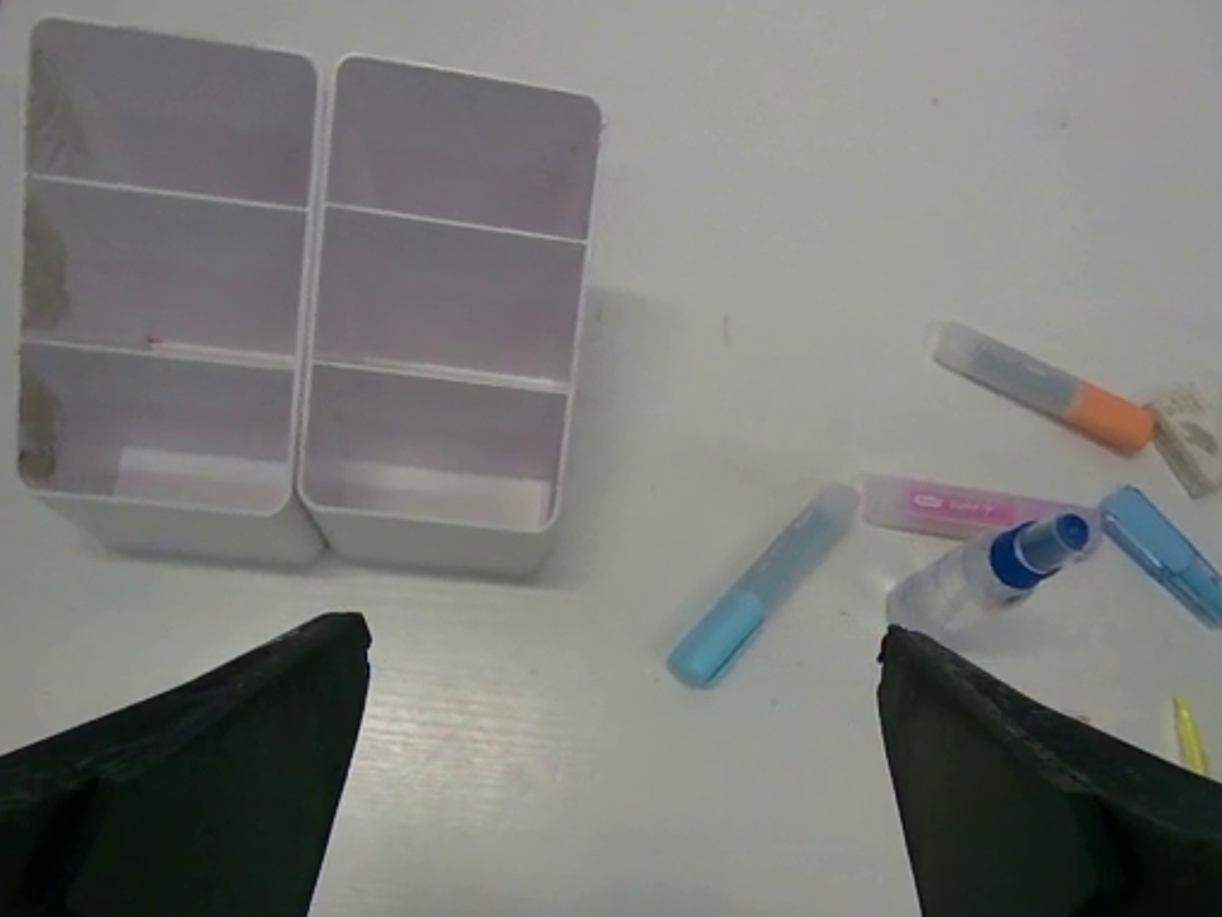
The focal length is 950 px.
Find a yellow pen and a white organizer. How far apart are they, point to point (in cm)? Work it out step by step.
Yellow pen: at (1179, 726), depth ≈ 44.8 cm
White organizer: at (178, 394), depth ≈ 35.0 cm
Offset in the image plane ≈ 45.3 cm
Depth offset = 44.8 − 35.0 = 9.8 cm
Total distance = √(offset in the image plane² + depth offset²) = √(45.3² + 9.8²) = 46.3 cm
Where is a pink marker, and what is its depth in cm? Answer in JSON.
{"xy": [913, 505], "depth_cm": 44.6}
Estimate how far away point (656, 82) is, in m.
0.509
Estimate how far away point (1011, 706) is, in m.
0.105
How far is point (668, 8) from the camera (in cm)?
52.6
